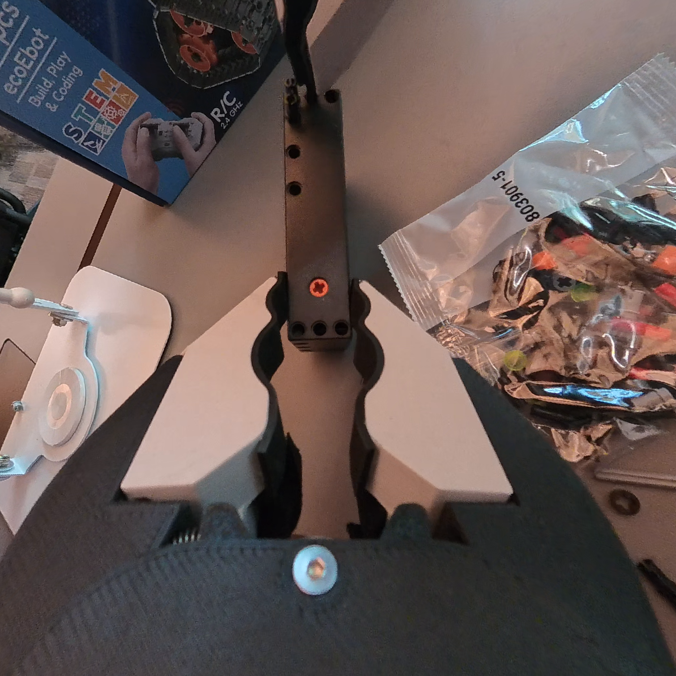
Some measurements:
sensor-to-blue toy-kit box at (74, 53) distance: 18.2 centimeters
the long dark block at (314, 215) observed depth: 13.8 centimeters
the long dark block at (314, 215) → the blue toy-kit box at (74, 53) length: 17.9 centimeters
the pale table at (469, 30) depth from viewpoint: 19.1 centimeters
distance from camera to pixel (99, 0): 17.2 centimeters
